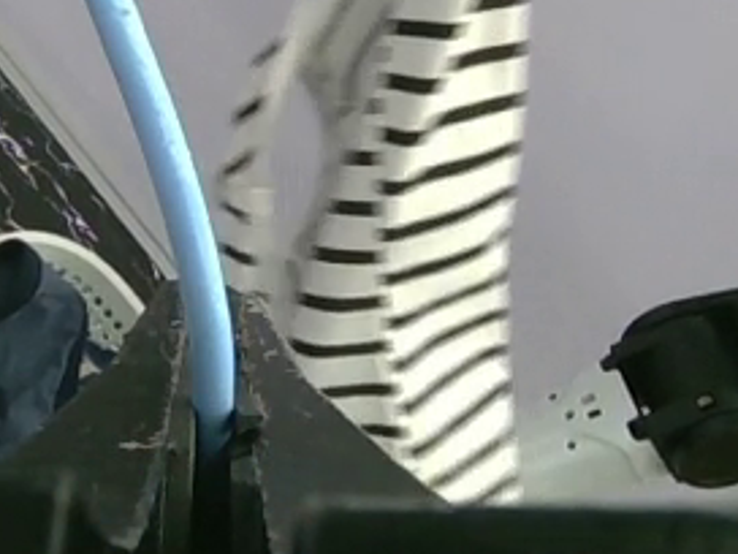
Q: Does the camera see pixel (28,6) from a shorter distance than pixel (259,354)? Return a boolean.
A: false
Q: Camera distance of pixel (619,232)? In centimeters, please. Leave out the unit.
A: 91.5
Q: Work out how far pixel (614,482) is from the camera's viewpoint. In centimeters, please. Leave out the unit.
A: 64.6
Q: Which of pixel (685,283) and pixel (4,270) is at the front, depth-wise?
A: pixel (4,270)
